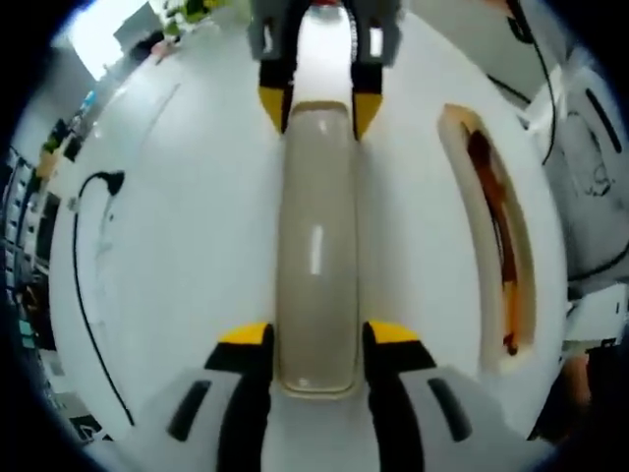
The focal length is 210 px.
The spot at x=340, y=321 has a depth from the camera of 116 mm.
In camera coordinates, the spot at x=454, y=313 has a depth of 117 mm.
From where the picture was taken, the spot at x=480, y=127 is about 138 mm away.
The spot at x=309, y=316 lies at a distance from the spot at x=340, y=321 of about 19 mm.
